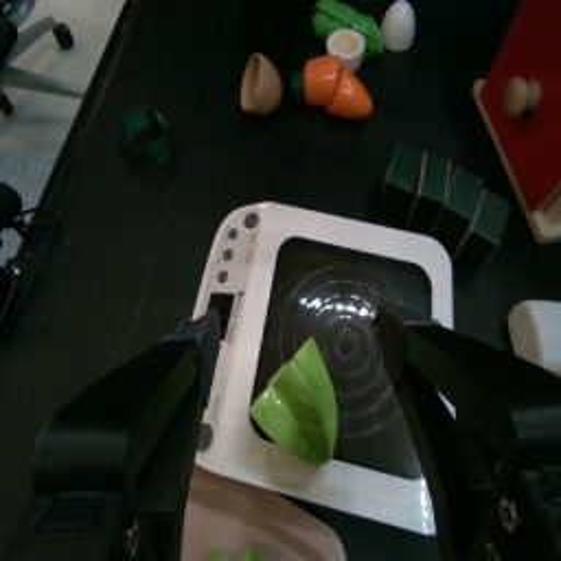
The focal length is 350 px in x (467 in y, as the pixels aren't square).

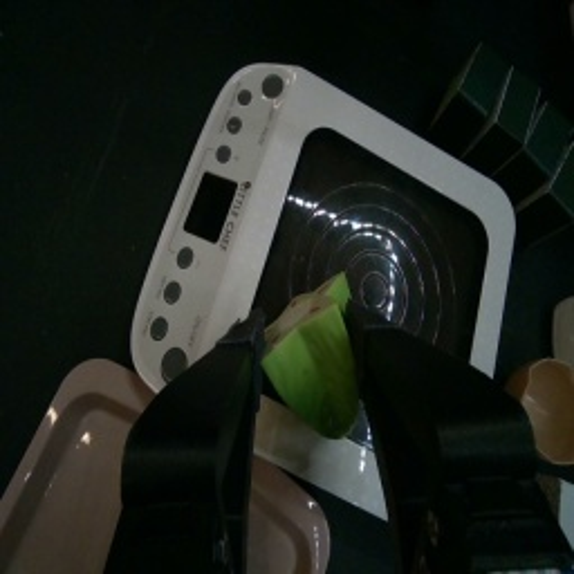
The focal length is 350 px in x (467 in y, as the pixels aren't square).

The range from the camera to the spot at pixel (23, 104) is nineteen centimetres.
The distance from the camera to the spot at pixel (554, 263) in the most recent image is twenty-three centimetres.
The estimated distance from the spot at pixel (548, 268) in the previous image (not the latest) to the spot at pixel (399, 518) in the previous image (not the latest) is twenty centimetres.
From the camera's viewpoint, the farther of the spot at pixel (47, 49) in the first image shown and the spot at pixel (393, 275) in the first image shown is the spot at pixel (47, 49) in the first image shown.
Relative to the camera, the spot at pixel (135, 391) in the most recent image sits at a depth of seventeen centimetres.
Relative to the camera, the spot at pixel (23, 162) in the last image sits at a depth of nineteen centimetres.
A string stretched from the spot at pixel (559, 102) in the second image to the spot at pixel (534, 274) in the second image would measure eleven centimetres.
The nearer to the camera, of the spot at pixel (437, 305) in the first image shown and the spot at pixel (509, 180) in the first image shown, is the spot at pixel (437, 305) in the first image shown.
